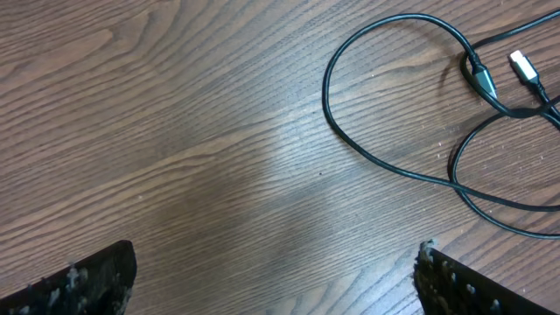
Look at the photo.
Q1. Determine the displacement, expressed in the gripper frame, that brings the fingertips to the small plug at 523,68.
A: 21.7 cm right, 3.4 cm down, 19.1 cm forward
B: 21.7 cm right, 3.4 cm up, 19.1 cm forward
C: 21.7 cm left, 3.4 cm up, 19.1 cm forward
D: 21.7 cm left, 3.4 cm down, 19.1 cm forward
A1. B: 21.7 cm right, 3.4 cm up, 19.1 cm forward

